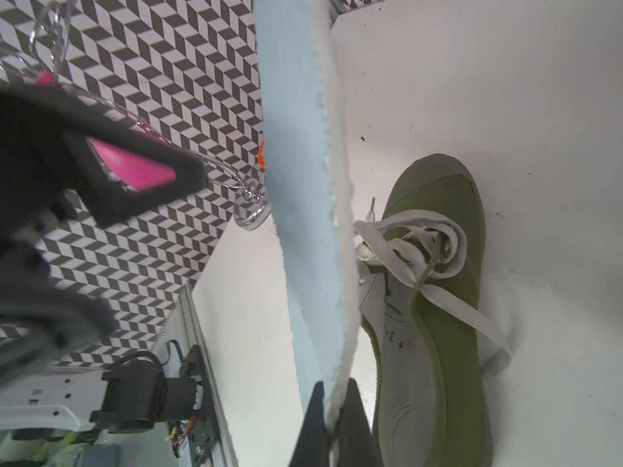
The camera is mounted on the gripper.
Q: Now determine: the spot at pixel [290, 425] or the spot at pixel [181, 238], which is farther from the camera?
A: spot at pixel [181, 238]
Q: Now determine: the spot at pixel [527, 62] or the spot at pixel [267, 273], which is farther from the camera?
A: spot at pixel [267, 273]
Q: Now determine: the spot at pixel [472, 205] or the spot at pixel [153, 278], which is farther from the camera?
A: spot at pixel [153, 278]
Q: Using depth, how far is the spot at pixel [290, 425] from the spot at pixel [472, 205] in centimeters?
A: 28.4
Q: Length of the straight line joining the spot at pixel [267, 273] and the spot at pixel [61, 419] in centimeters?
A: 28.2
Q: What's the depth to the spot at pixel [61, 419] in centimeters?
A: 28.6
